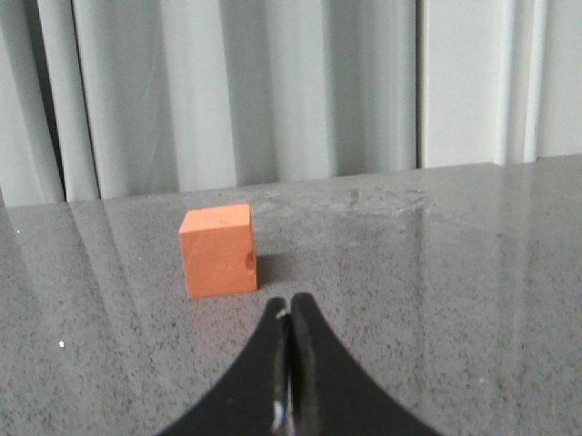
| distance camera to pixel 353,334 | 315 millimeters |
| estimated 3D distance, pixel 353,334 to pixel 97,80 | 573 millimeters |
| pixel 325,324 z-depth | 95 millimeters |
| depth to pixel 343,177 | 736 millimeters |
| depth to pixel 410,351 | 291 millimeters |
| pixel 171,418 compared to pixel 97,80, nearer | Pixel 171,418 |
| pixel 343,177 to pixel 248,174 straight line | 158 millimeters |
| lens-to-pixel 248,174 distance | 752 millimeters |
